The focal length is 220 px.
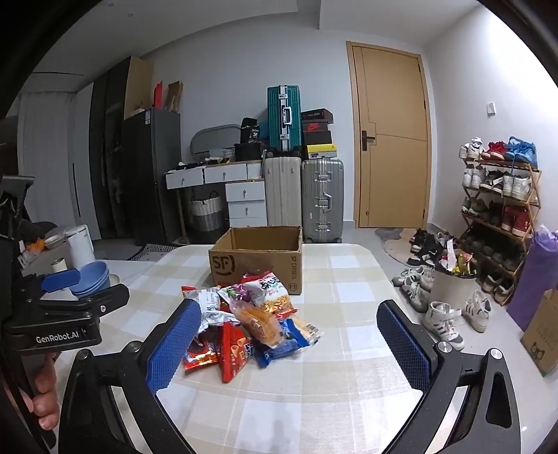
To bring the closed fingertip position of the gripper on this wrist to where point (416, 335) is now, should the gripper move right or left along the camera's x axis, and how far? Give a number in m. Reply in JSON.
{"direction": "right", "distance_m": 0.054}

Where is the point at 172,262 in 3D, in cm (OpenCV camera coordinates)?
(-39.2, 6.9, 65.1)

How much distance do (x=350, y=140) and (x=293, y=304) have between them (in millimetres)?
2205

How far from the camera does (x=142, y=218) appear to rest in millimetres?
1986

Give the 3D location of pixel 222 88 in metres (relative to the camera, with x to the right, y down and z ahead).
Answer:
(-0.749, -1.768, 1.914)

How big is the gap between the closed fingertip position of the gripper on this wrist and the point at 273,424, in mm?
202

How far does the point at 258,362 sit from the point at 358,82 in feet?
8.858

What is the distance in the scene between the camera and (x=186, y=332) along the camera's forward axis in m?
0.091

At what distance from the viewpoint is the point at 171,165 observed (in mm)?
2003

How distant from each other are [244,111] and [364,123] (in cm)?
134.8

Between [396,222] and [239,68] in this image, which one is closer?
[239,68]

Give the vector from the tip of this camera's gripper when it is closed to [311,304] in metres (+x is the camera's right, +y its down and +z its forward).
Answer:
(0.050, 0.094, 0.305)

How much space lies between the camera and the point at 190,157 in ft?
7.190

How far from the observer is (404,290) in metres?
1.181

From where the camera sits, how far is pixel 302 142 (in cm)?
179.0

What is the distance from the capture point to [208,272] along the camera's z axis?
1.905 ft

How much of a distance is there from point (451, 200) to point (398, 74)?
168.6cm

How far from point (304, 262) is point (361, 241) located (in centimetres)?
157.6

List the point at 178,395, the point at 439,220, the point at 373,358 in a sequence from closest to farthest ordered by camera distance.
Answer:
the point at 178,395 < the point at 373,358 < the point at 439,220

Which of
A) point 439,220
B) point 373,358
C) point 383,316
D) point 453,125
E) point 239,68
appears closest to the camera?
point 383,316

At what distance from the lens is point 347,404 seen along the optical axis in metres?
0.214

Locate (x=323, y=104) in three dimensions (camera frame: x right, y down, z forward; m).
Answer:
(0.401, -1.508, 1.982)

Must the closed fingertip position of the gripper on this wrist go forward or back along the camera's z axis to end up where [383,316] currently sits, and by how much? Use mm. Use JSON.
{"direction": "back", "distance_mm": 31}

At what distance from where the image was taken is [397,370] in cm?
25.1

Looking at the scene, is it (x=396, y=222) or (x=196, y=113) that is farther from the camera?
(x=396, y=222)

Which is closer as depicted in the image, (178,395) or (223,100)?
(178,395)

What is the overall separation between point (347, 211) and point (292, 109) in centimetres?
129.1
